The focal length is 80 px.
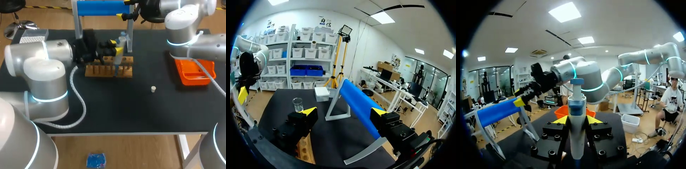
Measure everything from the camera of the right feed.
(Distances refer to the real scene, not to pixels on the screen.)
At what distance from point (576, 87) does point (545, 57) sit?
5290 millimetres

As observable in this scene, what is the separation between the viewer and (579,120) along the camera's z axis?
9.4cm

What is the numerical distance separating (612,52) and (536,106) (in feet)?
16.152

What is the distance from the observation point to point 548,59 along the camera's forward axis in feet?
16.886

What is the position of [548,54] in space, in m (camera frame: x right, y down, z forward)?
(-1.728, -2.079, 4.130)

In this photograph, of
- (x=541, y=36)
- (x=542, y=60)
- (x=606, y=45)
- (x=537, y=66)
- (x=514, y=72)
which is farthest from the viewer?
(x=542, y=60)

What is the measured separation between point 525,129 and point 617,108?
2.547 meters

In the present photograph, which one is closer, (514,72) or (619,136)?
(619,136)

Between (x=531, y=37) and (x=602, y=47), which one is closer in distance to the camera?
(x=531, y=37)

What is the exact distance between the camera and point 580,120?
95 mm

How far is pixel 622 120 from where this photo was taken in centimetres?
113.3

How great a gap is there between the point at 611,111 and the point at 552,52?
4250 mm

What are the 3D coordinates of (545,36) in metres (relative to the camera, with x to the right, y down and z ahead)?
(-1.119, -1.870, 2.117)

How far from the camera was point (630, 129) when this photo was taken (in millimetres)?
995

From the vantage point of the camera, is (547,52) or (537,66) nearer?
(537,66)

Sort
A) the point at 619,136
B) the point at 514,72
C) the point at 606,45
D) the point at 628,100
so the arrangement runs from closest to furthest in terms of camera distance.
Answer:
the point at 619,136 → the point at 628,100 → the point at 606,45 → the point at 514,72

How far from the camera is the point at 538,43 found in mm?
2491

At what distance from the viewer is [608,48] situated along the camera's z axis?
10.777ft

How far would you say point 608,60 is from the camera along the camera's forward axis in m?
4.639

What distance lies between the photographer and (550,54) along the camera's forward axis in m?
4.108

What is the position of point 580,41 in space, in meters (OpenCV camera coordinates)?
(0.149, -2.057, 2.871)

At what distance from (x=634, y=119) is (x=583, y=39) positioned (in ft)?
10.232

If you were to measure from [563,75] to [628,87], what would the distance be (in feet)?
12.879
